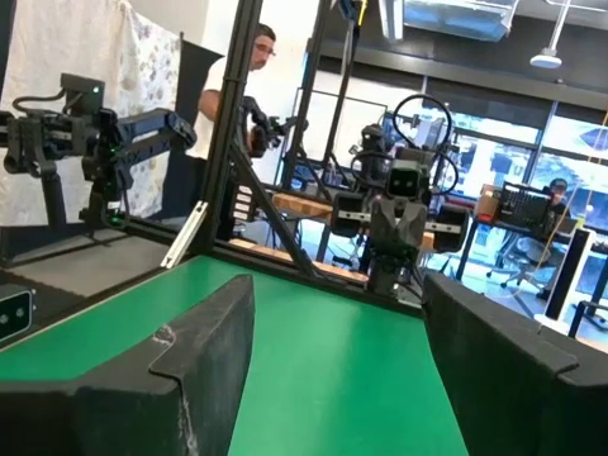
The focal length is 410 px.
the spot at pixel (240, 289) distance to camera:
0.09 m
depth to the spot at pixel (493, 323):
0.08 m
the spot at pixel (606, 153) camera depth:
3.91 m
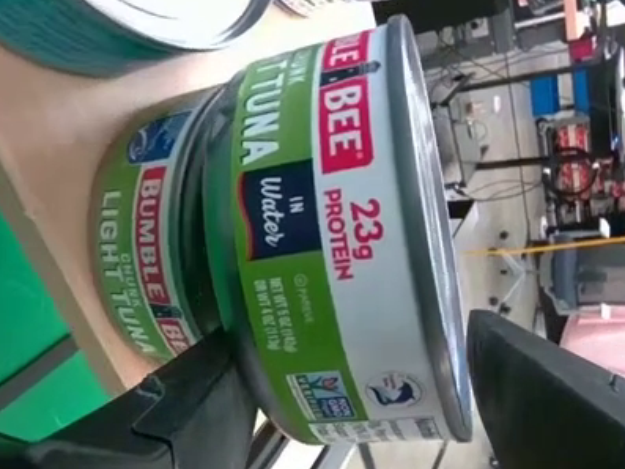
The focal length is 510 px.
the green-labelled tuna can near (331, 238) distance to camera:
0.08 m
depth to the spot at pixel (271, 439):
0.38 m
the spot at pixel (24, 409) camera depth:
0.25 m
